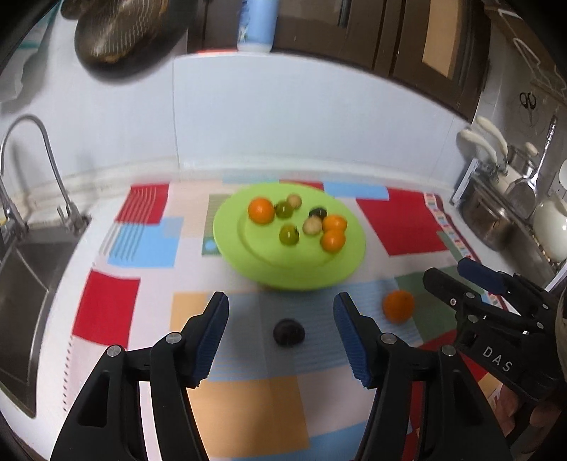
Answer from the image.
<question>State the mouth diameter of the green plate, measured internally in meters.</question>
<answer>0.196 m</answer>
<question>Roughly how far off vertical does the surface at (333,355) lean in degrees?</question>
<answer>90°</answer>
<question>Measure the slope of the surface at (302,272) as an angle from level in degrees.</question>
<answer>18°</answer>
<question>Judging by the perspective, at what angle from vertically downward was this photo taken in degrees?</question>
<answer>48°</answer>
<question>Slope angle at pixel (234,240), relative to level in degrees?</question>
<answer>19°</answer>
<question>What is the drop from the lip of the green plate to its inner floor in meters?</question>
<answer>0.015 m</answer>
